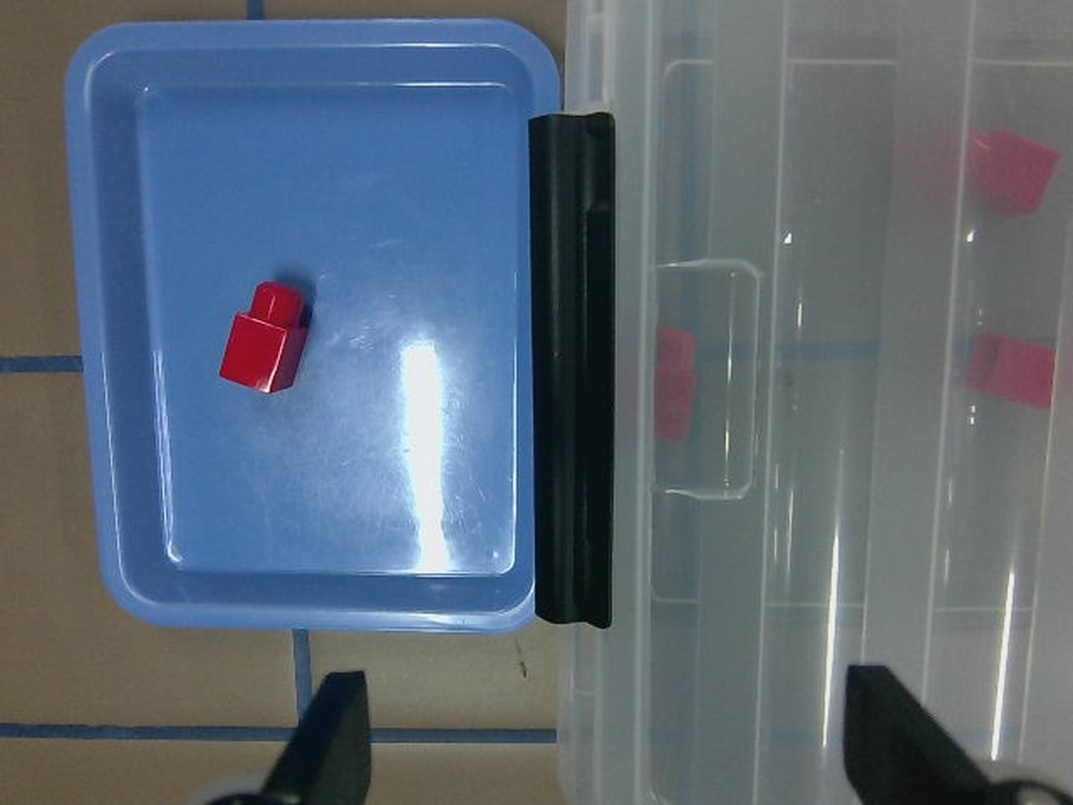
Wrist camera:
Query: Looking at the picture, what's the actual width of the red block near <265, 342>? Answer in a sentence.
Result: In reality, the red block near <265, 342> is 38 millimeters wide.
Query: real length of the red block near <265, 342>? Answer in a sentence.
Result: The object referred to as the red block near <265, 342> is roughly 59 millimeters long.
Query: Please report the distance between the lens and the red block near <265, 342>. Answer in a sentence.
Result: The camera is separated from the red block near <265, 342> by 419 millimeters.
